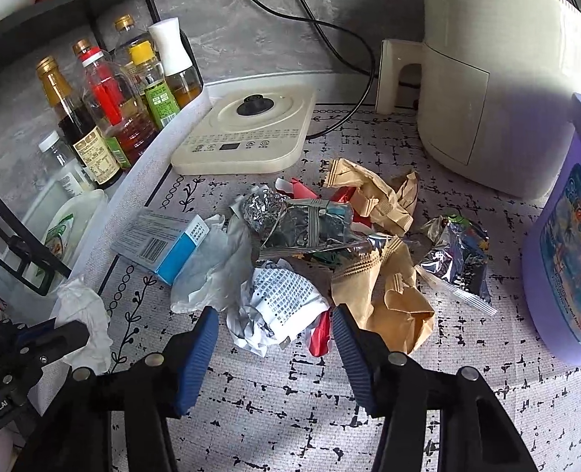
In this picture, how far from the camera is pixel (133, 276)?
(1) 232 millimeters (2) 118 millimeters
1
Please tell me the depth of pixel (248, 70) as seen from the camera.
(1) 395 millimeters (2) 237 millimeters (3) 143 millimeters
1
Please estimate how far pixel (301, 141) lies from pixel (133, 276).
(1) 165 millimeters (2) 238 millimeters
2
Estimate depth: pixel (129, 311).
(1) 136 millimeters (2) 311 millimeters (3) 471 millimeters (4) 206 millimeters
4
Distance from pixel (248, 70) to pixel (203, 349)?
(1) 458 millimeters (2) 960 millimeters
1
